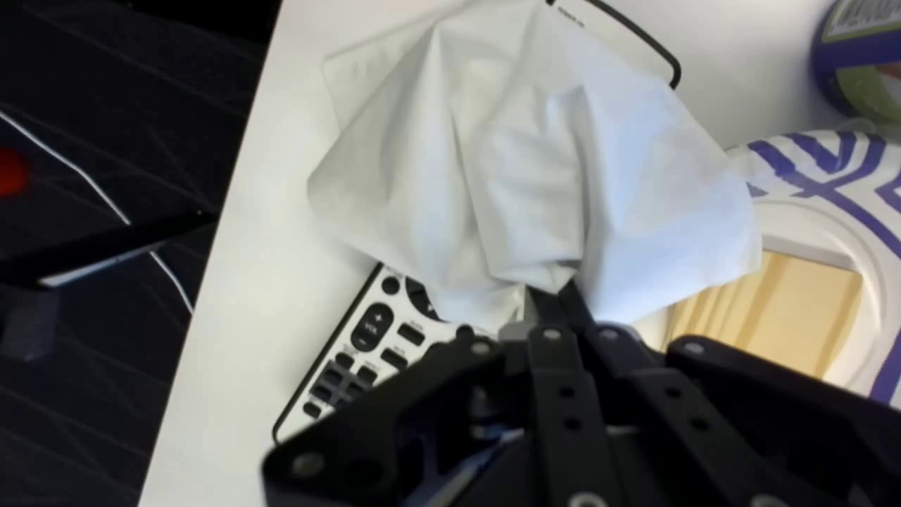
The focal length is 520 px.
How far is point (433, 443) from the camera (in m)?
0.10
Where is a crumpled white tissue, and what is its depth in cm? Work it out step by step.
Position in the image: (527, 162)
Edge pixels: (452, 322), (647, 72)
Span in the image = sqrt((647 - 452)^2 + (322 - 72)^2) = 317 px
Actual span ≈ 9.7 cm
Depth = focal length * actual span / span in the image = 520 * 9.7 / 317 = 15.9 cm
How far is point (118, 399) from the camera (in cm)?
106.7
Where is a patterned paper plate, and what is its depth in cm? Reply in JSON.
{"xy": [810, 165], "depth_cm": 17.4}
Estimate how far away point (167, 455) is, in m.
0.24
